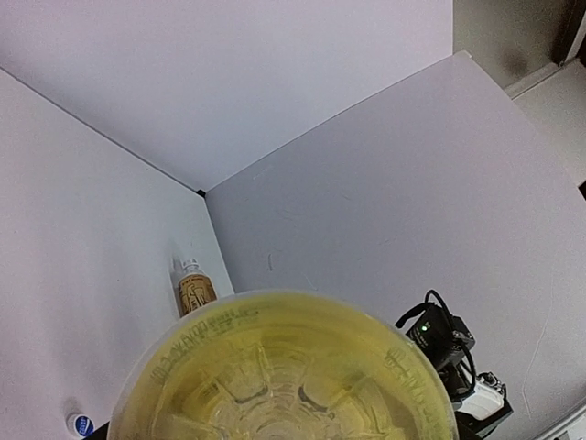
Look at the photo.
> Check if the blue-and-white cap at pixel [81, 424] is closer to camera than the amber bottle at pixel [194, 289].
yes
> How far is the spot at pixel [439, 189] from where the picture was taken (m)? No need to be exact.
approx. 0.74 meters
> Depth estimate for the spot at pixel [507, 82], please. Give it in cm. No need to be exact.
approx. 128 centimeters
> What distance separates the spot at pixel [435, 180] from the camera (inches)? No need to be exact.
approx. 29 inches
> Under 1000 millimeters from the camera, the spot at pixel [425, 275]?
yes
